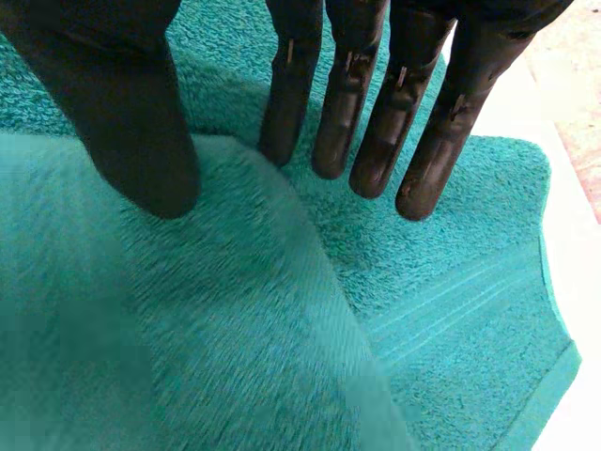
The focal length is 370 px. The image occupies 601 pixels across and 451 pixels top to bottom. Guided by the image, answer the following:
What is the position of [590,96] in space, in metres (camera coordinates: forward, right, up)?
(0.512, 0.409, 0.176)

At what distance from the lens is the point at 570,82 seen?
21.07 inches

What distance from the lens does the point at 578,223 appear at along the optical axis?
1.414ft

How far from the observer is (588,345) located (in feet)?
1.009

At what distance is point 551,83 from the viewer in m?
0.557

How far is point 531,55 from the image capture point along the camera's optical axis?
0.588m

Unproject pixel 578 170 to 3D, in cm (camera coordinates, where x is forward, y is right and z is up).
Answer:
(50.7, 39.0, 7.2)

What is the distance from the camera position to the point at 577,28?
54.0 centimetres

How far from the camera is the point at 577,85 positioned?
52.6 centimetres

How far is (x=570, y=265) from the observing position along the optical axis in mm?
357

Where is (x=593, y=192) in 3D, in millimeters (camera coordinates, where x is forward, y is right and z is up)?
(491, 397, 41)

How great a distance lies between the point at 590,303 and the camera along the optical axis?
349mm
